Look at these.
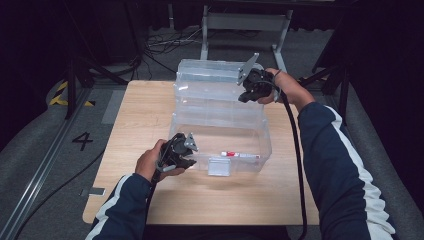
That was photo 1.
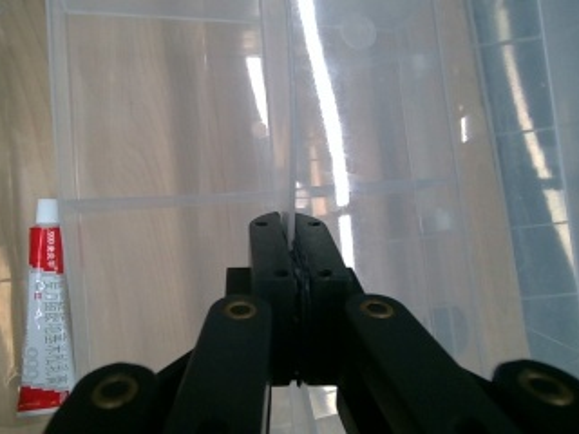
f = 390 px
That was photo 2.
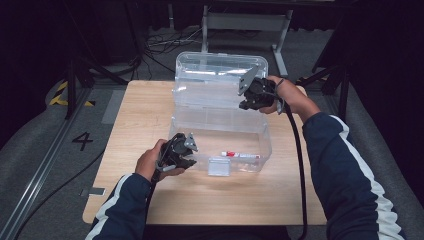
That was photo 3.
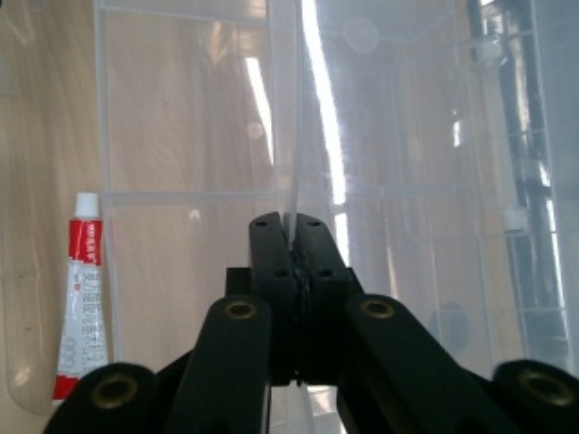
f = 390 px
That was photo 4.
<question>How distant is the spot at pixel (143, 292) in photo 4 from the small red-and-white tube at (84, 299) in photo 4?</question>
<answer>Best guess: 0.040 m.</answer>
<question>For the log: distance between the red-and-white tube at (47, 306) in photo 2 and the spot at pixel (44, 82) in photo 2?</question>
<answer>0.153 m</answer>
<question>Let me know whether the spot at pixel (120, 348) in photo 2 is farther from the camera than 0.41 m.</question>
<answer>Nope.</answer>
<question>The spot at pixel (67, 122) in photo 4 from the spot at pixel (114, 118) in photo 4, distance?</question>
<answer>Roughly 0.031 m.</answer>
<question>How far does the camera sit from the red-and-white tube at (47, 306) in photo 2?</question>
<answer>About 0.242 m.</answer>
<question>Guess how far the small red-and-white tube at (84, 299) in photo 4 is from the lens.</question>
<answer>Maybe 0.243 m.</answer>
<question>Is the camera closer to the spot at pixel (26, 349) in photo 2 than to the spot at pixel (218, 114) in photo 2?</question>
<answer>Yep.</answer>
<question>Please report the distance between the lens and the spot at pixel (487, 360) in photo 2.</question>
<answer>It's roughly 0.361 m from the lens.</answer>
